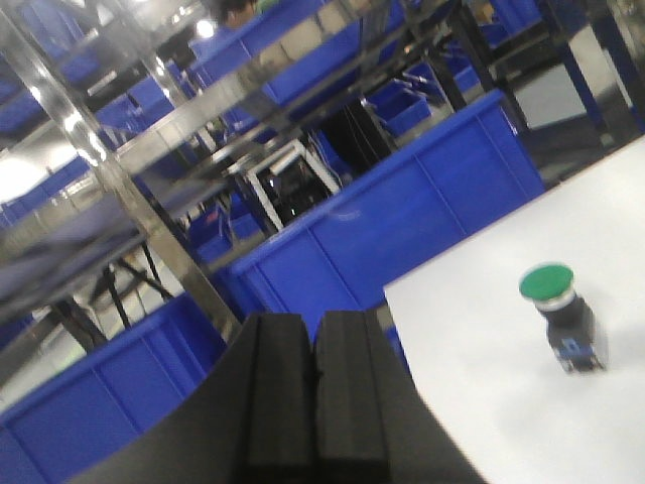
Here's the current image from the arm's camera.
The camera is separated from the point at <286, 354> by 95 mm.
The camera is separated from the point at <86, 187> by 727 mm.
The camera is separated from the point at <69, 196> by 720 mm.
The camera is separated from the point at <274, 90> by 1077 mm.
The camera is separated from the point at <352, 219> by 734 mm.
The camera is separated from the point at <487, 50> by 1291 mm.
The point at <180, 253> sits 750 mm from the camera.
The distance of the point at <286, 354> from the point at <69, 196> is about 716 mm.
